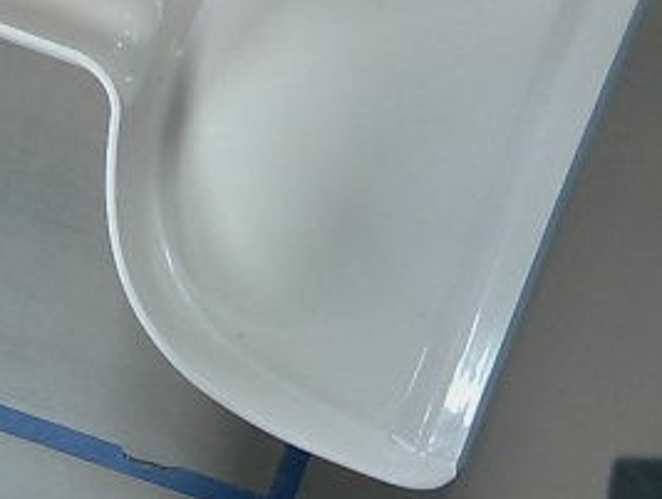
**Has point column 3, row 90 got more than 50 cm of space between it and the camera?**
no

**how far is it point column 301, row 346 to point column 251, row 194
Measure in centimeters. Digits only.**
6.0

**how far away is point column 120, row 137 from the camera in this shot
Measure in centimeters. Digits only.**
41.5

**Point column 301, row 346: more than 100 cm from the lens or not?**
no

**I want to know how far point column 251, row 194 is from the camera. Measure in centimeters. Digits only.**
43.3

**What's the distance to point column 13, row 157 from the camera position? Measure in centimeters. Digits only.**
42.7

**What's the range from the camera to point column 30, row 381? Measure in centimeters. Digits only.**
42.9

